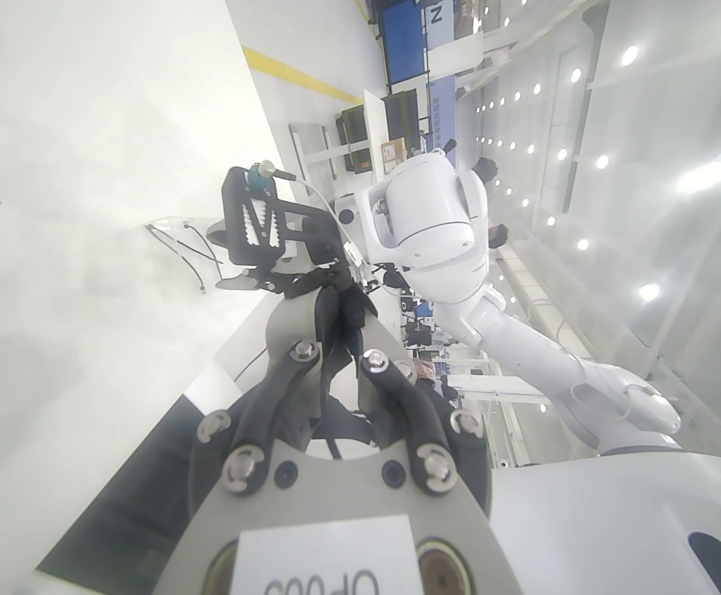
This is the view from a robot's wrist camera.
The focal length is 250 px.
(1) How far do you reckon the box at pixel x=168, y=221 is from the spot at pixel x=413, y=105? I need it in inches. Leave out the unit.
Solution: 131.4
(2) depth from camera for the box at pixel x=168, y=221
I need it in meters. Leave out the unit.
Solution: 0.309
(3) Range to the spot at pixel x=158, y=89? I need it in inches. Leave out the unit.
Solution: 12.0
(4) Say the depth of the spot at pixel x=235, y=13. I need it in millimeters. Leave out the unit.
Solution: 1417
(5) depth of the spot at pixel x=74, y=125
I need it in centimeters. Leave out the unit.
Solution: 23.0
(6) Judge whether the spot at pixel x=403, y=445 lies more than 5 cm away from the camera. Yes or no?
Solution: Yes.
